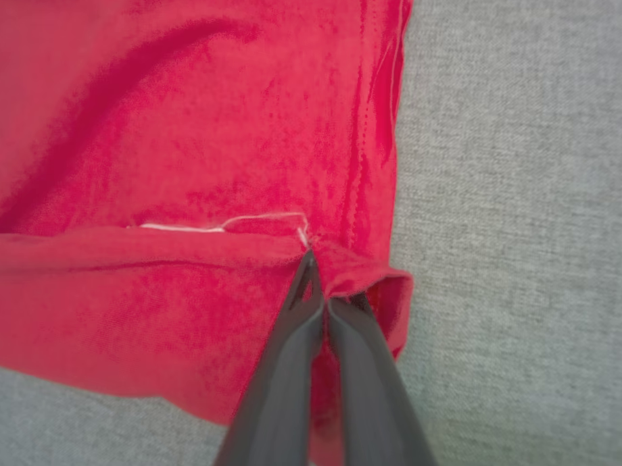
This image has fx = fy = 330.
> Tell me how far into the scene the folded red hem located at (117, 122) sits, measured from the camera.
13.6 cm
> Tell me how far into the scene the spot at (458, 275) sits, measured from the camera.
10.2 cm
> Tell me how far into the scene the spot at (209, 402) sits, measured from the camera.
11.1 cm
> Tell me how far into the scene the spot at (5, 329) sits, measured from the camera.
13.1 cm
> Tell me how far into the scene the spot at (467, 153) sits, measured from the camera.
10.8 cm
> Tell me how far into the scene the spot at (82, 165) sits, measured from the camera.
13.9 cm
